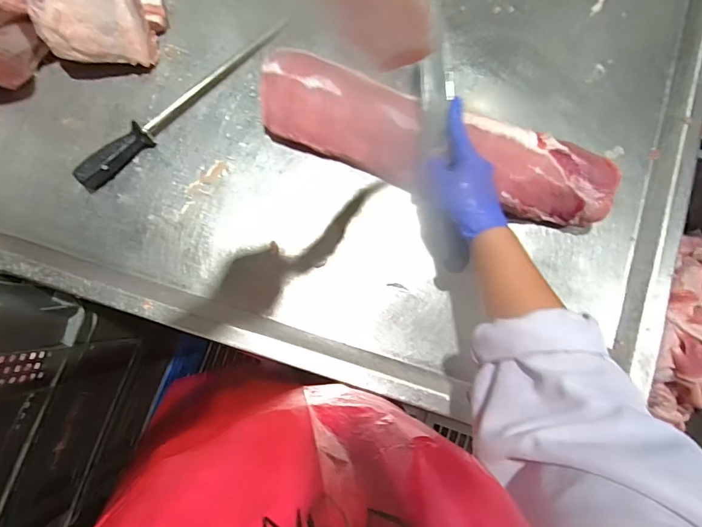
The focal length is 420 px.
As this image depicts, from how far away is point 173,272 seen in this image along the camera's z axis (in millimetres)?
593

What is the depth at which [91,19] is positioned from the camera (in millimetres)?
575

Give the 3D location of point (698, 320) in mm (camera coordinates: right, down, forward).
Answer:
(675, 110, 841)

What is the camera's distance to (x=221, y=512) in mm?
254

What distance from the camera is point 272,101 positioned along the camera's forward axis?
1.949 ft

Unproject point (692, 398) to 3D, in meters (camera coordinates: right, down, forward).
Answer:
(0.676, 0.267, 0.856)

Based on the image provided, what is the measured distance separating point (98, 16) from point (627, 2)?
2.557 feet

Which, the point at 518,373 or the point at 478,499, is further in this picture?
the point at 518,373

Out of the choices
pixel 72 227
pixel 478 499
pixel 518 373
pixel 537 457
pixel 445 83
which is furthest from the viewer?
pixel 72 227

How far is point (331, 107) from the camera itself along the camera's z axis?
592 mm

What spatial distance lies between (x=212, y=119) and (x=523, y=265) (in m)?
0.492

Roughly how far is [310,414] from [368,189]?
35.6cm

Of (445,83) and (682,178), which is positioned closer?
(445,83)

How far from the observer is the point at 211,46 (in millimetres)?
665

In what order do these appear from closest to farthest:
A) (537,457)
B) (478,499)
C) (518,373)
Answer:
1. (478,499)
2. (537,457)
3. (518,373)

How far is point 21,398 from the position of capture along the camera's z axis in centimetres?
60.0

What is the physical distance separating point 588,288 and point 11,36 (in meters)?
0.905

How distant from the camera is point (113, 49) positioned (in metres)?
0.607

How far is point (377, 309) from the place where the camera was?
610 millimetres

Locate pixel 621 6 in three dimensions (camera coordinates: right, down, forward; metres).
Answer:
(0.414, -0.393, 0.657)

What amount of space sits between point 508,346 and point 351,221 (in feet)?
0.977

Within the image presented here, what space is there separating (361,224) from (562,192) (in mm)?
274
